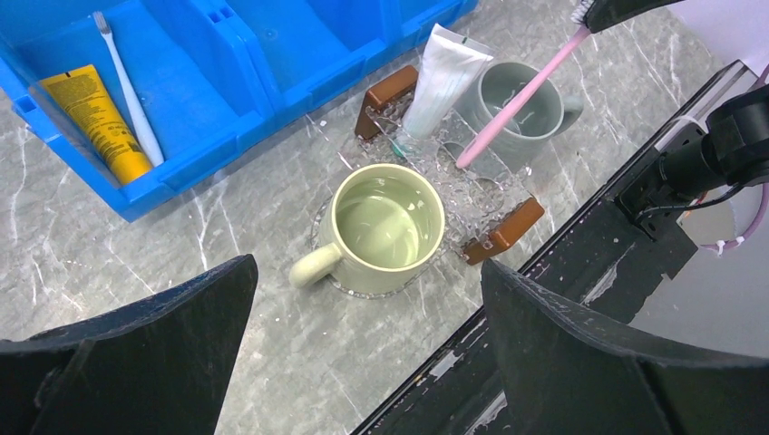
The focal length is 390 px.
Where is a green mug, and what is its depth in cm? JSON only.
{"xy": [383, 221], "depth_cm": 39.6}
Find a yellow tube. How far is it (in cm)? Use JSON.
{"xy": [75, 88], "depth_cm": 36.1}
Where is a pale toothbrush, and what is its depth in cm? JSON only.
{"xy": [145, 135], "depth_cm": 36.5}
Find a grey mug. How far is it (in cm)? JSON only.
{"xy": [551, 112], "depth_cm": 39.6}
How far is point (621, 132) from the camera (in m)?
0.51
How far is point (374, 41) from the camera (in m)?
0.40
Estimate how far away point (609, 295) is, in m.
0.43
